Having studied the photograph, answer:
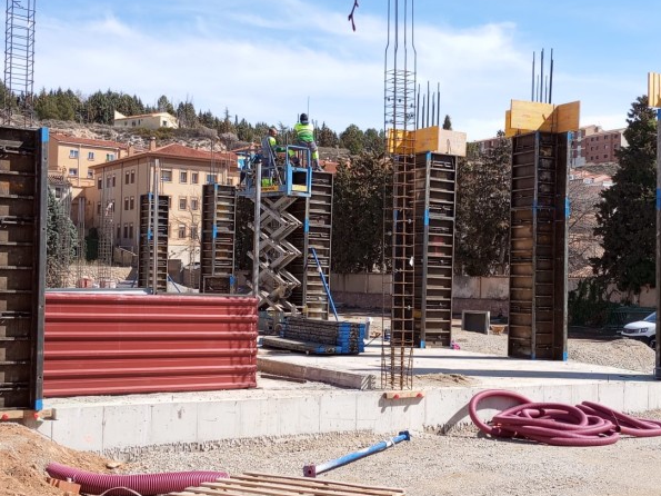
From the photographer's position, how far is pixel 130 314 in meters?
12.6

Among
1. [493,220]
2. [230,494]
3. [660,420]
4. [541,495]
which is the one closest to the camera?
[230,494]

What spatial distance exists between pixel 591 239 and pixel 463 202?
752cm

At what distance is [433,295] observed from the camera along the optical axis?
21.7 m

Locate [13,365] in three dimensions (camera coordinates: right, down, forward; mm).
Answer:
(-3538, 1311, 10758)

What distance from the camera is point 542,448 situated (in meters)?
12.4

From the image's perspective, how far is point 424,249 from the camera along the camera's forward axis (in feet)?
70.0

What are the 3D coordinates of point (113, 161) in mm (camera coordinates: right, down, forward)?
(-16655, -6624, 73912)

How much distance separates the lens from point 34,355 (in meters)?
10.7

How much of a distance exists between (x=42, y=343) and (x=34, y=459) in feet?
5.48

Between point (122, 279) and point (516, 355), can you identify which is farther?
point (122, 279)

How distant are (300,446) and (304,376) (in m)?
3.85

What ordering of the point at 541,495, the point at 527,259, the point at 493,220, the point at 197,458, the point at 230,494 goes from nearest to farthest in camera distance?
the point at 230,494 → the point at 541,495 → the point at 197,458 → the point at 527,259 → the point at 493,220

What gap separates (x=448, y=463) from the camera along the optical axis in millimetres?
11113

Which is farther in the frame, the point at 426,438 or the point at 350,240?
the point at 350,240

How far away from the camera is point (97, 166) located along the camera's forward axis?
79.4 metres

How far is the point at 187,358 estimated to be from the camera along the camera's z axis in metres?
13.1

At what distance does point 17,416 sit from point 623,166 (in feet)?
121

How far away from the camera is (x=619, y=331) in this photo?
117 feet

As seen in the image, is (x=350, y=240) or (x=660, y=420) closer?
(x=660, y=420)

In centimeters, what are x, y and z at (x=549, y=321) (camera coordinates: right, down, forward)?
(453, 153, 1962)

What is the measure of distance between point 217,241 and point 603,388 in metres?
20.0

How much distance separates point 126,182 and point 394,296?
202ft
